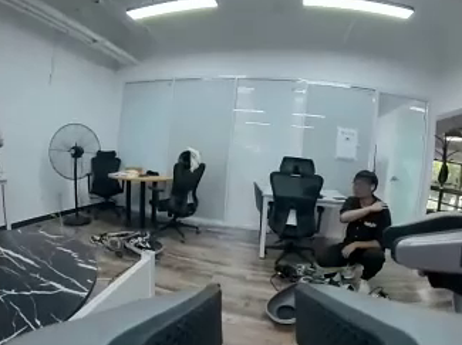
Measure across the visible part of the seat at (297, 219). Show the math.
Actual span ~ 47.2 cm
Edge pixels: (269, 218), (315, 220)
Apparent span = sqrt((315 - 269)**2 + (220 - 218)**2) = 46 px
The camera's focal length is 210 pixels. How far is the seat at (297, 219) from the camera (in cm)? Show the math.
Depth = focal length * actual span / apparent span = 210 * 47.2 / 46 = 215.5 cm
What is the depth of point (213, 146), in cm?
319.1
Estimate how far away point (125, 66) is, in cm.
325.0
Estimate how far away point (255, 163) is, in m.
3.146
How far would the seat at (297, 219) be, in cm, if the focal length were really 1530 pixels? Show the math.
Depth = focal length * actual span / apparent span = 1530 * 47.2 / 46 = 1569.9 cm
